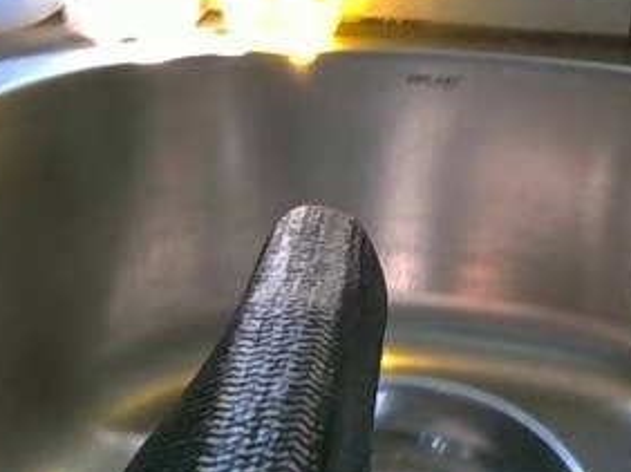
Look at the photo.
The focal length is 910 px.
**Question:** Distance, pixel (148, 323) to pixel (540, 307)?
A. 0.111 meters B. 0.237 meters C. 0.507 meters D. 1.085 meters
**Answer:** B

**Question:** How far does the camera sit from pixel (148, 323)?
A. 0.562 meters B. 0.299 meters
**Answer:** A

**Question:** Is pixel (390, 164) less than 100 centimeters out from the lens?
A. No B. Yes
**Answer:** B

